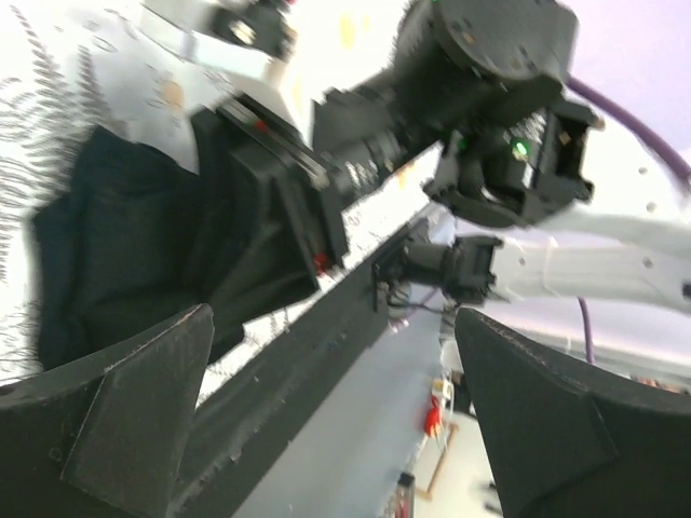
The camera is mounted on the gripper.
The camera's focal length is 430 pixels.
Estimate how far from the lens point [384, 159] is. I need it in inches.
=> 8.8 in
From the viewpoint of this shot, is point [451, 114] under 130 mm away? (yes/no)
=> No
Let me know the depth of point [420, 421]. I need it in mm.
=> 872 mm
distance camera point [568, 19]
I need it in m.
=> 0.172 m
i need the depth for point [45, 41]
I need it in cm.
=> 17.4 cm
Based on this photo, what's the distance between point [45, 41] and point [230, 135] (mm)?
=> 82 mm
